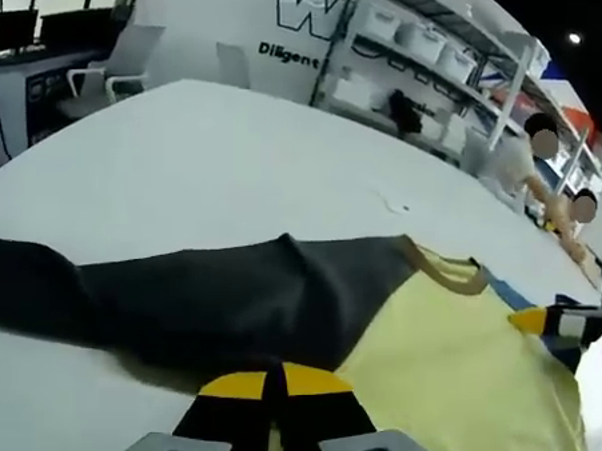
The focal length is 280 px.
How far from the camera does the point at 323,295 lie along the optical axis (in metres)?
0.169

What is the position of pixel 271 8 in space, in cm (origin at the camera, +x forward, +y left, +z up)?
(185.4, 19.4, 182.1)

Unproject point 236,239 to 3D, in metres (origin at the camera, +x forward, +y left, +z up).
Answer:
(0.206, 0.047, -0.010)

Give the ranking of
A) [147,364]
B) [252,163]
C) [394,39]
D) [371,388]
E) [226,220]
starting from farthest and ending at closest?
[394,39] > [252,163] > [226,220] > [371,388] > [147,364]

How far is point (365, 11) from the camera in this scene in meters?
1.508

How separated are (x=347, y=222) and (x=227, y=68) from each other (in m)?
1.552

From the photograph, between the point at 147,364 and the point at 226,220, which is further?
the point at 226,220

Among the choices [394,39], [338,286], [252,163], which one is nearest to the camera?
[338,286]

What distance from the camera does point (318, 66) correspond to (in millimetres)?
2189

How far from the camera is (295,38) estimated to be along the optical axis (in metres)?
2.037

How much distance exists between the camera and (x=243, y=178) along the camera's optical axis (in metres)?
0.291

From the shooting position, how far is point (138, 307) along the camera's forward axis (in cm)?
11.8

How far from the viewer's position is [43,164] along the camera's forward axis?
0.196 metres

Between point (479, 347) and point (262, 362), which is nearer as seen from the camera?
point (262, 362)

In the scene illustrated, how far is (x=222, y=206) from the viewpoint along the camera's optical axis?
0.235m

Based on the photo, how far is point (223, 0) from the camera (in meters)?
1.710

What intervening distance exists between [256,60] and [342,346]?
2.484 meters

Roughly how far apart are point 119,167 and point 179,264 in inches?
6.16

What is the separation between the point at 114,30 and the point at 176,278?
7.655 feet

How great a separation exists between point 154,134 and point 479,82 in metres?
3.199

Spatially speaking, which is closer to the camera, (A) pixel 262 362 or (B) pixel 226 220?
(A) pixel 262 362

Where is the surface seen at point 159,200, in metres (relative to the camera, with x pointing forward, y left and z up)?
(0.212, 0.115, 0.021)

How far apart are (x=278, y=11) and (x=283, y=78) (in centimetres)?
62.6
